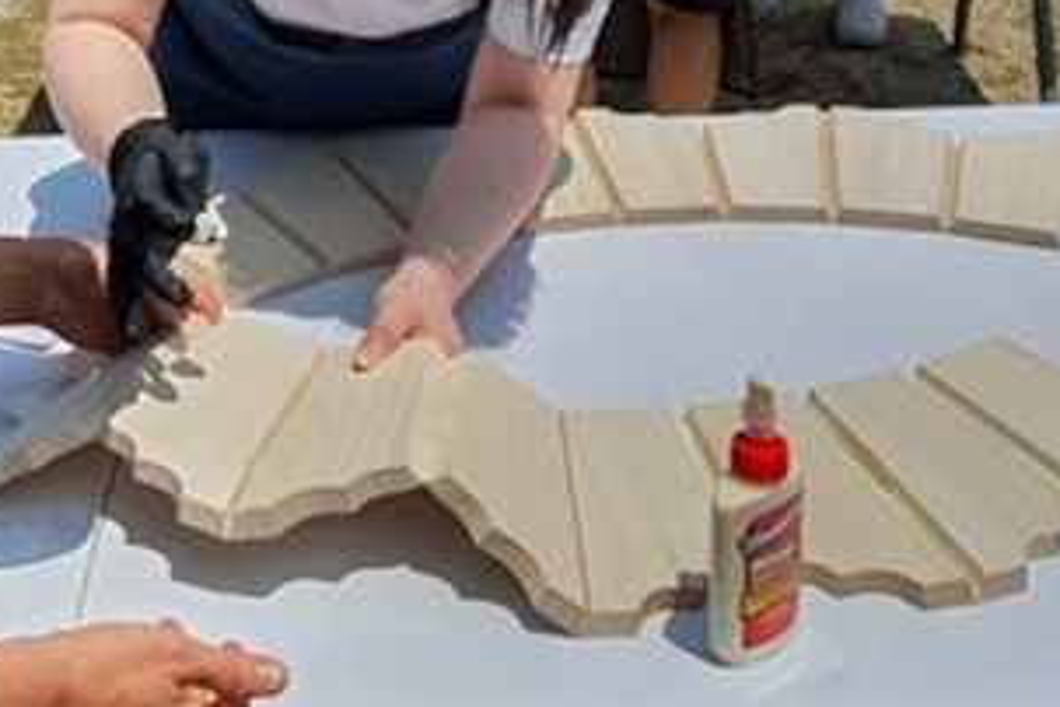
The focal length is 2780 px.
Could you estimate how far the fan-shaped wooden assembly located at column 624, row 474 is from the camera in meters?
around 2.00 m

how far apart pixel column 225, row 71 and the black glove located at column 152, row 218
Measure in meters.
around 0.51 m

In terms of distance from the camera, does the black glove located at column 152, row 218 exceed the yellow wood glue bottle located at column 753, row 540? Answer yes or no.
yes

